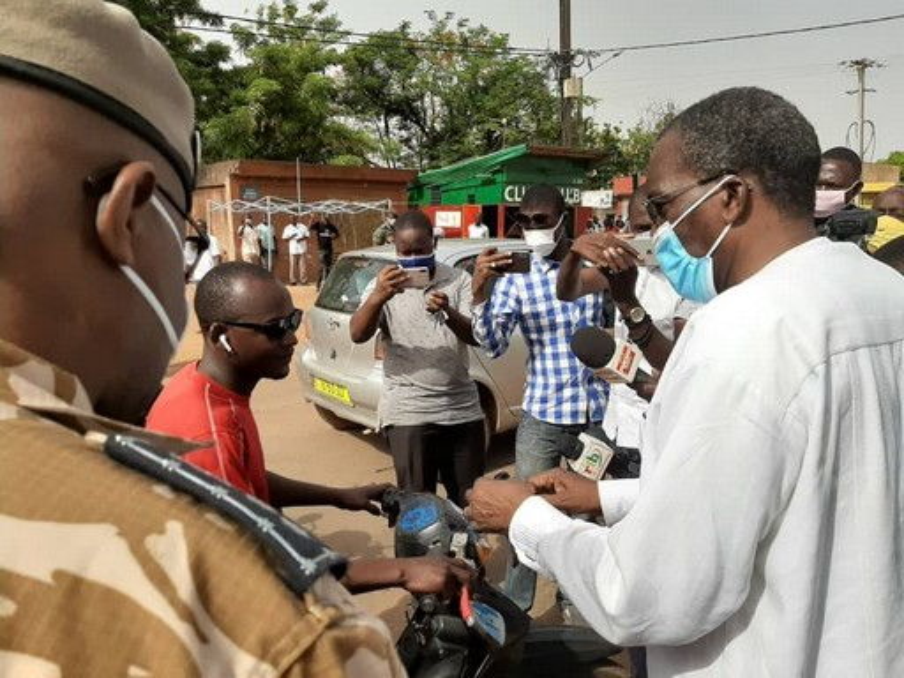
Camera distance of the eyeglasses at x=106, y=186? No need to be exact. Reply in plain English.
The eyeglasses at x=106, y=186 sits about 916 millimetres away.

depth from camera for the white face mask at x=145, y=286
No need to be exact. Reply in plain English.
Roughly 944 millimetres from the viewpoint.

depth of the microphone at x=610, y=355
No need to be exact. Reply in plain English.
Looks like 1786 millimetres.

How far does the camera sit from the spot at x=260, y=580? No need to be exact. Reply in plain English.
The camera is 845 millimetres from the spot at x=260, y=580.

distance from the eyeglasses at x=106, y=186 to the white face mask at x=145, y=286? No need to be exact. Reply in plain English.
I get 93 millimetres.

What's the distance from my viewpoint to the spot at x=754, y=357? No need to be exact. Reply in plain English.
Roughly 1109 millimetres.

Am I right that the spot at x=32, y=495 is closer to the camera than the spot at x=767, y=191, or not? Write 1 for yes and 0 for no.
1

